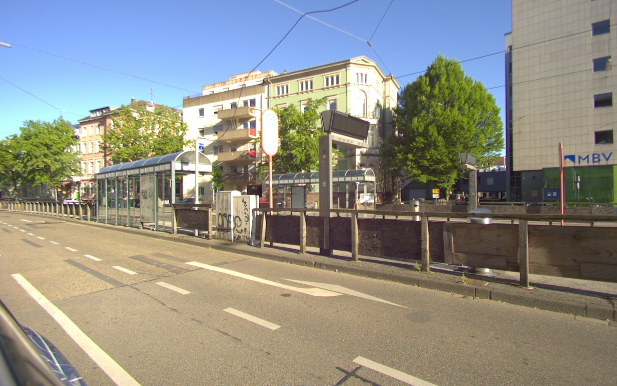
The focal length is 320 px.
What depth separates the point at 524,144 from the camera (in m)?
33.1

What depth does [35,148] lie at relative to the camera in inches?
2004

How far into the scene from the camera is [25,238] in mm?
11984

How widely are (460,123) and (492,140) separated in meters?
6.41

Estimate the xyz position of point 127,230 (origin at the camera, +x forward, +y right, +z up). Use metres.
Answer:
(13.07, -7.18, -1.53)

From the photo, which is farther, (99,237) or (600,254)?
(99,237)

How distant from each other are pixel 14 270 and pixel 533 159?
39.5 metres

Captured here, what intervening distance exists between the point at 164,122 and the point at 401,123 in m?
30.4

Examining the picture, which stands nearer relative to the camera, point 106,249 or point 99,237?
point 106,249

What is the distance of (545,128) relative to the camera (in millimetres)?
32016

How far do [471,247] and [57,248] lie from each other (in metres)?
10.8

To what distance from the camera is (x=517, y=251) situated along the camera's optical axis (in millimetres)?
4679

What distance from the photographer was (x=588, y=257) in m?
4.16

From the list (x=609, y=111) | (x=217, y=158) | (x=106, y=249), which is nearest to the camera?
(x=106, y=249)

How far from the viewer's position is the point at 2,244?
10.5 meters

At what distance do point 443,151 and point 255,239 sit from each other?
2451cm

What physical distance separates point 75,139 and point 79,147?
167 cm

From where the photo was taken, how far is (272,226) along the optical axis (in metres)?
8.20

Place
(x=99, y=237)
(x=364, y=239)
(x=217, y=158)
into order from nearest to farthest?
(x=364, y=239) < (x=99, y=237) < (x=217, y=158)

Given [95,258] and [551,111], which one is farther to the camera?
[551,111]

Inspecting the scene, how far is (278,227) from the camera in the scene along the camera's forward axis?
807 centimetres

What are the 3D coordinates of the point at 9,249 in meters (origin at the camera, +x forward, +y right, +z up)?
(9.43, -8.66, -1.65)

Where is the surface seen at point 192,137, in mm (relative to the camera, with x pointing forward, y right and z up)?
(46891, -16351, 7783)
